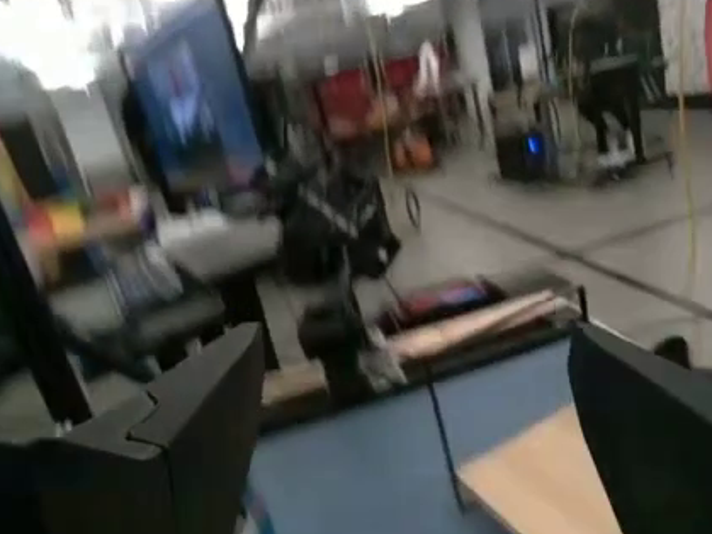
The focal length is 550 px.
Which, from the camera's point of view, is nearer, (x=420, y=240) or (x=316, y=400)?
(x=316, y=400)

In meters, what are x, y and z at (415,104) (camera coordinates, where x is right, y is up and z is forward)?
(0.530, 1.436, 4.856)

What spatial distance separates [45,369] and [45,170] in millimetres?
3066

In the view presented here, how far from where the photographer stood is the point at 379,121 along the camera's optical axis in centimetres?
480.8

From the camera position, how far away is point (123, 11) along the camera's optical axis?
12.159ft

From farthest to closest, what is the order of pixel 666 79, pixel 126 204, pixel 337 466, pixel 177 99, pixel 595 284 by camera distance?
pixel 666 79, pixel 595 284, pixel 126 204, pixel 177 99, pixel 337 466

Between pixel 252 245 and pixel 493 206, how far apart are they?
11.384 feet

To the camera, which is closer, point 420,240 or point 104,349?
point 104,349

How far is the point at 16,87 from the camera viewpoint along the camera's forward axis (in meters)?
3.353

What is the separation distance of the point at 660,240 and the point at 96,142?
3390 millimetres

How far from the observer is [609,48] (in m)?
4.392

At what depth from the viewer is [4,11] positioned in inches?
136.09

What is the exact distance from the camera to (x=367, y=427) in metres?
0.729

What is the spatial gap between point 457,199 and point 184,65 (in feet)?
12.121

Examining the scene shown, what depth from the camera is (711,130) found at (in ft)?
17.185

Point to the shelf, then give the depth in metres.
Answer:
(553, 483), 0.502 metres

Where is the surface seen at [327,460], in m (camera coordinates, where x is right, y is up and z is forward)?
(-0.035, -0.237, 0.686)

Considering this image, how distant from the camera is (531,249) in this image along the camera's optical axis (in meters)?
3.370
